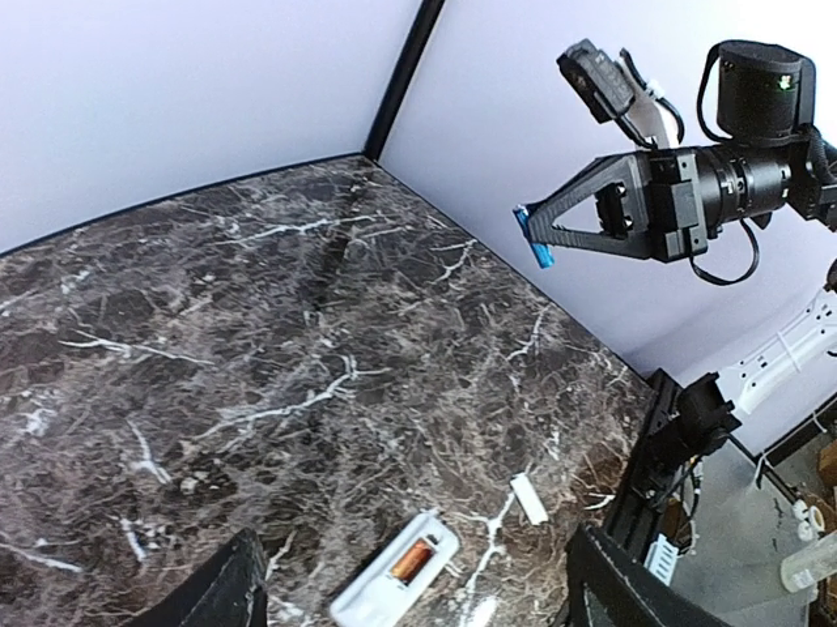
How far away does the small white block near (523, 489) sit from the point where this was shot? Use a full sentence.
The small white block near (523, 489) is at a depth of 0.450 metres.
